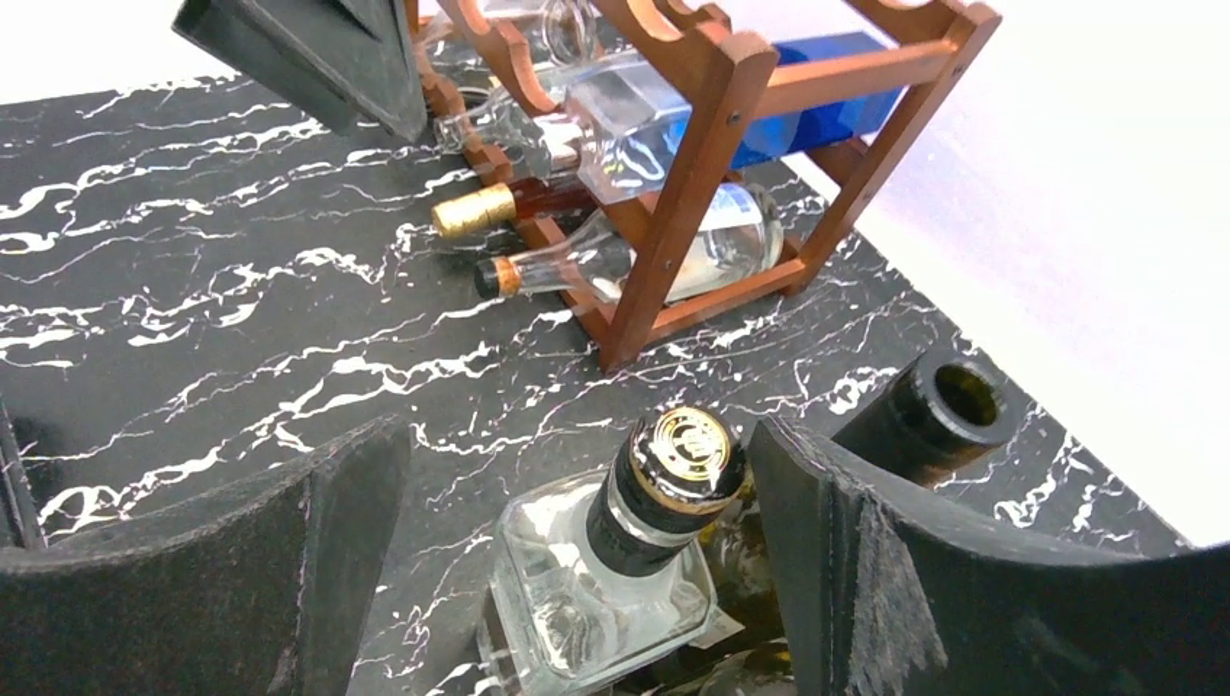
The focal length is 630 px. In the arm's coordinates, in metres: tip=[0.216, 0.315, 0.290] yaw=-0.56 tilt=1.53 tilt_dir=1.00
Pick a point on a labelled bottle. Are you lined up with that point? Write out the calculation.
Labelled bottle: at (599, 601)
Going straight down, the gripper lands at: (547, 529)
Error right in the picture ≈ 0.017 m
Error up in the picture ≈ -0.021 m
Picture right, in the arm's axes = (cos(yaw), sin(yaw)) = (cos(-0.56), sin(-0.56)) = (0.847, -0.531)
Picture up, in the arm's axes = (-sin(yaw), cos(yaw)) = (0.531, 0.847)
Move = error right × picture right + error up × picture up = 0.017 × (0.847, -0.531) + (-0.021) × (0.531, 0.847) = (0.003, -0.027) m
Target = tip + move = (0.216, 0.315) + (0.003, -0.027) = (0.219, 0.288) m
Distance to move = √(0.003² + (-0.027)²) = 0.027 m
Lined up (within 0.02 m)? 0.027 ≥ 0.02, so no
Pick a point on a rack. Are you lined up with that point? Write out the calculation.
Rack: at (715, 61)
Going straight down, the gripper lands at: (547, 529)
Error right in the picture ≈ 0.060 m
Error up in the picture ≈ 0.204 m
Picture right, in the arm's axes = (cos(yaw), sin(yaw)) = (cos(-0.56), sin(-0.56)) = (0.847, -0.531)
Picture up, in the arm's axes = (-sin(yaw), cos(yaw)) = (0.531, 0.847)
Move = error right × picture right + error up × picture up = 0.060 × (0.847, -0.531) + 0.204 × (0.531, 0.847) = (0.159, 0.141) m
Target = tip + move = (0.216, 0.315) + (0.159, 0.141) = (0.375, 0.456) m
Distance to move = √(0.159² + 0.141²) = 0.213 m
Lined up (within 0.02 m)? 0.213 ≥ 0.02, so no
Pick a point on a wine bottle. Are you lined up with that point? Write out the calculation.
Wine bottle: at (625, 112)
Going straight down, the gripper lands at: (547, 529)
Error right in the picture ≈ 0.033 m
Error up in the picture ≈ 0.251 m
Picture right, in the arm's axes = (cos(yaw), sin(yaw)) = (cos(-0.56), sin(-0.56)) = (0.847, -0.531)
Picture up, in the arm's axes = (-sin(yaw), cos(yaw)) = (0.531, 0.847)
Move = error right × picture right + error up × picture up = 0.033 × (0.847, -0.531) + 0.251 × (0.531, 0.847) = (0.161, 0.195) m
Target = tip + move = (0.216, 0.315) + (0.161, 0.195) = (0.377, 0.510) m
Distance to move = √(0.161² + 0.195²) = 0.253 m
Lined up (within 0.02 m)? 0.253 ≥ 0.02, so no
